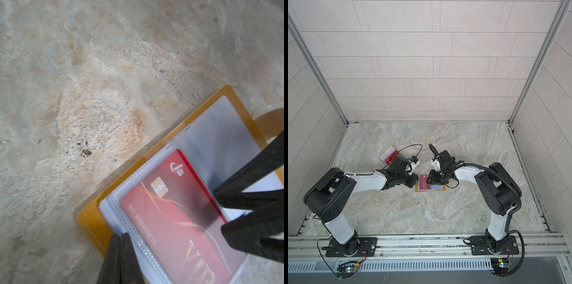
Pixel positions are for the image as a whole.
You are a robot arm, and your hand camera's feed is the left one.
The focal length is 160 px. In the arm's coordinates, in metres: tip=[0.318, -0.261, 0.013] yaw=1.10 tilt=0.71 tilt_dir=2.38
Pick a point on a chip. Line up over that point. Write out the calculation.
Chip: at (159, 187)
Going straight down, the gripper lands at: (115, 239)
Offset right in the image ≈ 0.028 m
Offset up in the image ≈ 0.030 m
Image right, in the arm's axes = (cos(yaw), sin(yaw)) = (cos(1.10), sin(1.10)) = (0.454, 0.891)
Image up, in the arm's axes = (-sin(yaw), cos(yaw)) = (-0.891, 0.454)
Move = offset right × image right + offset up × image up = 0.028 × (0.454, 0.891) + 0.030 × (-0.891, 0.454) = (-0.014, 0.039) m
New position = tip + move = (0.318, -0.261) + (-0.014, 0.039) = (0.304, -0.222) m
Distance to move = √((-0.014)² + 0.039²) = 0.041 m
Lined up before moving (within 0.02 m)? 0.041 ≥ 0.02, so no
